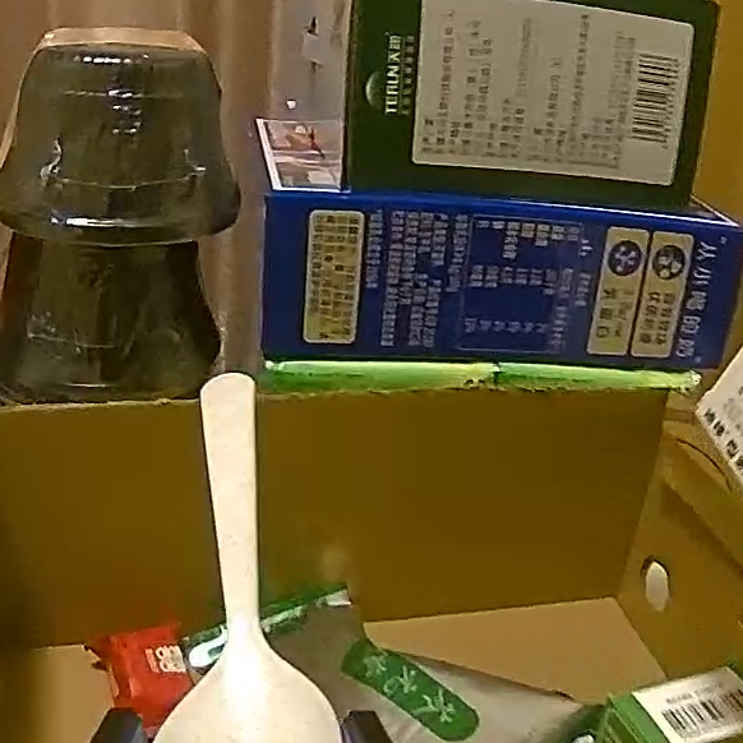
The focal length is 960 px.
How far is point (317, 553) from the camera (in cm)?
44.5
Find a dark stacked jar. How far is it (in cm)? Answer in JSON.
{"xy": [114, 226], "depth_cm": 42.5}
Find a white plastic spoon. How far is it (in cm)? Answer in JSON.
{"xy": [232, 686], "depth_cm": 16.4}
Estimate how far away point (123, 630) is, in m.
0.451
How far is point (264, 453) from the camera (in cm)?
41.0
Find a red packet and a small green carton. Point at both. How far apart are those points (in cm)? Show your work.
Red packet: at (144, 661), depth ≈ 41.5 cm
Small green carton: at (682, 710), depth ≈ 26.3 cm
Gap across the image ≈ 17.7 cm
Depth gap = 41.5 − 26.3 = 15.2 cm
Distance = √(gap across the image² + depth gap²) = √(17.7² + 15.2²) = 23.3 cm
